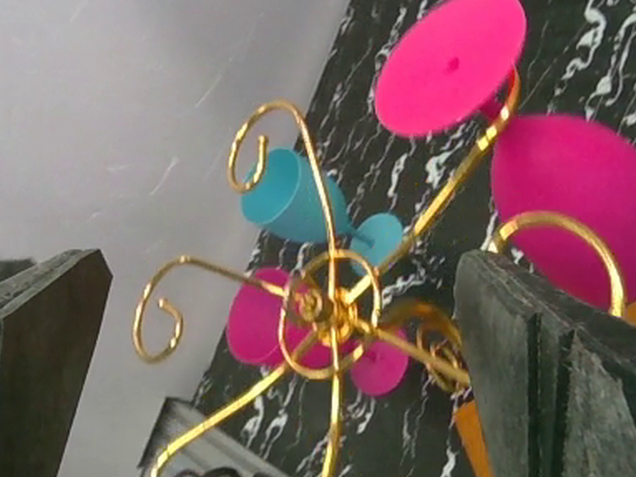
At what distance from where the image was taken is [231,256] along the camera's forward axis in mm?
903

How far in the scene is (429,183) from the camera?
70.4 centimetres

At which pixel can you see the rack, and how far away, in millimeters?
[334, 308], 286 millimeters

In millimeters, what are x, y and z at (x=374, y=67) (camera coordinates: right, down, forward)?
(74, -223, 840)

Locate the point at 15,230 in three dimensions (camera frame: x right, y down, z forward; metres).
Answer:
(-0.336, -0.009, 0.721)

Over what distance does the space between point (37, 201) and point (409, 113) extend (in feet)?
1.896

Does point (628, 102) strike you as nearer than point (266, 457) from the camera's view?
Yes

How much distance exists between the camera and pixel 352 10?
0.920 meters

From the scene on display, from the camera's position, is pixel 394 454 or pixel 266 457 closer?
pixel 394 454

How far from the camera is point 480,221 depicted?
64.0 cm

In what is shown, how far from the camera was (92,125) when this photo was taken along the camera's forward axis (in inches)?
29.72

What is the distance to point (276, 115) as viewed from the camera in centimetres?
90.8

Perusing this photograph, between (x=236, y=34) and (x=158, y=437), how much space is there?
546 mm

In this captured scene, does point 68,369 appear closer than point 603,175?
Yes

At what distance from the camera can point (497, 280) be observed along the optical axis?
123 mm

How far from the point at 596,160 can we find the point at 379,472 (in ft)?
1.344

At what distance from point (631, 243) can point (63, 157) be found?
2.032ft

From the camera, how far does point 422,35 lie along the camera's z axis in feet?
0.961
